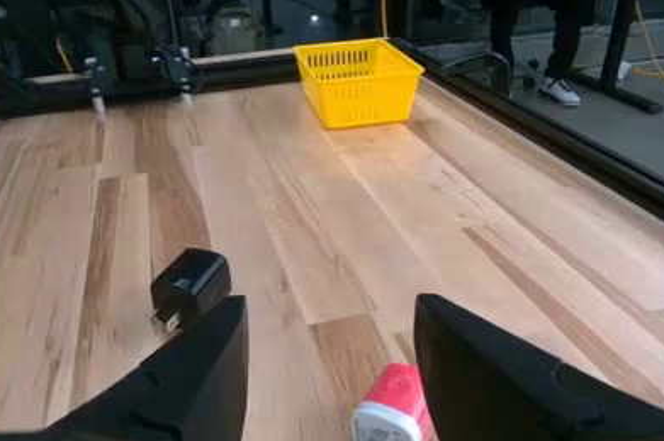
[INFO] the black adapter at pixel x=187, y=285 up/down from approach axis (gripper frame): Down 87 millimeters.
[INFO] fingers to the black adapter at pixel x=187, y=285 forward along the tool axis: 182 millimeters.
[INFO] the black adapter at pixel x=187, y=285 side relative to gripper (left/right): Left.
